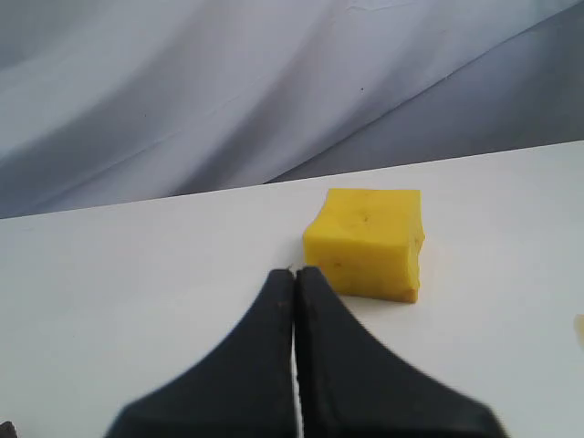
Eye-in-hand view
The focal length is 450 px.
Q: Which object lies further away from the lens, the yellow sponge at (369, 243) or the point at (35, 296)?
A: The point at (35, 296)
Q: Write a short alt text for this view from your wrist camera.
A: A dark gripper points toward a yellow block on a white surface, with a pale grey backdrop behind.
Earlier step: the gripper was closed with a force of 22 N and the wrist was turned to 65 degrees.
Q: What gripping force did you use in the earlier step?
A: The gripper was closed with a force of 22 N.
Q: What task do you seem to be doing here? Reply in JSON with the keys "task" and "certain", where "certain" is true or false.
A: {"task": "reaching toward the yellow block, perhaps to pick it up", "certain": false}
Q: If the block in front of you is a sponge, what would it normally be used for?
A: A sponge is normally used for wiping and cleaning surfaces or dishes.
